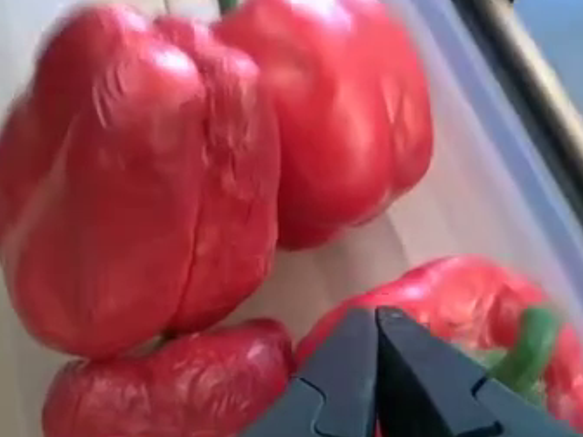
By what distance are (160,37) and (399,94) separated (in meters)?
0.071

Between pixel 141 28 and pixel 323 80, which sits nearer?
pixel 141 28

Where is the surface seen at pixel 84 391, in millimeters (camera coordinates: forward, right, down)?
(126, -45, 38)

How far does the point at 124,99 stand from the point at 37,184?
31 mm

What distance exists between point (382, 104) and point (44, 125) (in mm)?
86

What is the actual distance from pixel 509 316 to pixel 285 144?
0.070 meters

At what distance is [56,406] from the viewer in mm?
128

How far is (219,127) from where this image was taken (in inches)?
4.96

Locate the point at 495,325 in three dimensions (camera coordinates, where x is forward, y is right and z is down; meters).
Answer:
(0.124, 0.046, 0.024)

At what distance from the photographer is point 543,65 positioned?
0.243 meters

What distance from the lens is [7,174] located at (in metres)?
0.133

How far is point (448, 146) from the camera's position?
0.234m

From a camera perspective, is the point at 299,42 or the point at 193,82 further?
the point at 299,42

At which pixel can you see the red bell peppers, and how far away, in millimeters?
(139, 181), 117 millimeters

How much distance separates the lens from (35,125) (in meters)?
0.128

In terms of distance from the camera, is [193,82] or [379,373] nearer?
[379,373]

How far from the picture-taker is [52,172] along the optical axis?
12.3cm

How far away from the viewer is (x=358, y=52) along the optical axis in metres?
0.159
